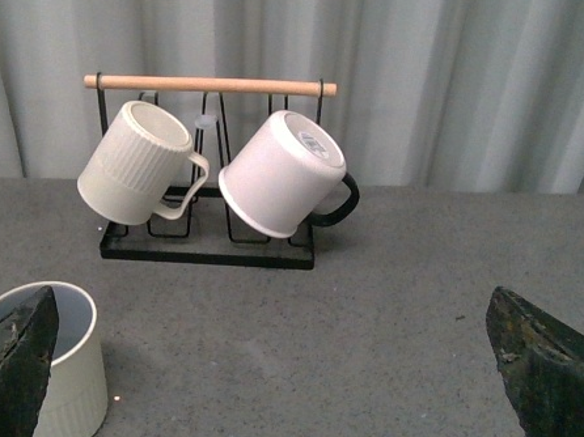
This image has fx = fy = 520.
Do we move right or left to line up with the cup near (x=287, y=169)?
Right

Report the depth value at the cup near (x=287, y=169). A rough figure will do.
0.45 m

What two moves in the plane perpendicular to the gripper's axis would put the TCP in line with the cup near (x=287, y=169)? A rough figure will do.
Right: 0.05 m, down: 0.15 m

